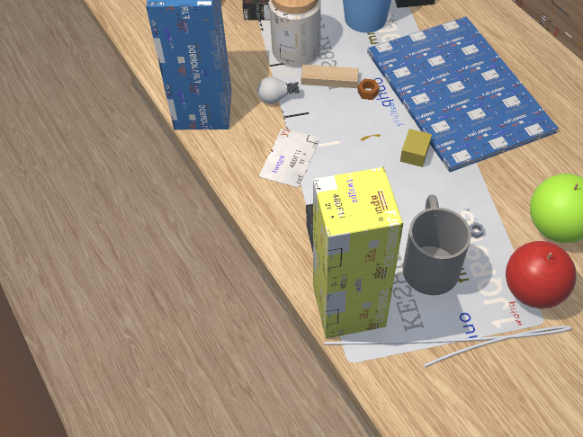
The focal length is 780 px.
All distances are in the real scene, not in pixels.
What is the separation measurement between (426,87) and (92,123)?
1.118 m

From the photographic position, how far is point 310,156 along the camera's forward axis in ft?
3.293

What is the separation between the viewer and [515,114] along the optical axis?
102.4 cm

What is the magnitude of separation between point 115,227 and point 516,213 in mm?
1060

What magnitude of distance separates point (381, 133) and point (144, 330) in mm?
808

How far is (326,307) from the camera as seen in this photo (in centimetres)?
80.1

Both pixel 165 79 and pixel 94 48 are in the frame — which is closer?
pixel 165 79

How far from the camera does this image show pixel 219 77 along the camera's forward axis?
954 mm

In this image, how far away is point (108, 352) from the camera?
1.593 meters

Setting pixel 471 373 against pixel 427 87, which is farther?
pixel 427 87

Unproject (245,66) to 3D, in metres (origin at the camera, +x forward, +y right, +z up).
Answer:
(1.099, -0.066, 0.215)

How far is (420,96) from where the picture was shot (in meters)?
1.046

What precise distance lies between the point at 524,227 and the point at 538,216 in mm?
47

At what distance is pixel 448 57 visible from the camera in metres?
1.086

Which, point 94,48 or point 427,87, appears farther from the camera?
point 94,48

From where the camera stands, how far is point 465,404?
0.815 metres

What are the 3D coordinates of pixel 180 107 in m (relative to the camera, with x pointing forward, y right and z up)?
(0.999, -0.143, 0.143)
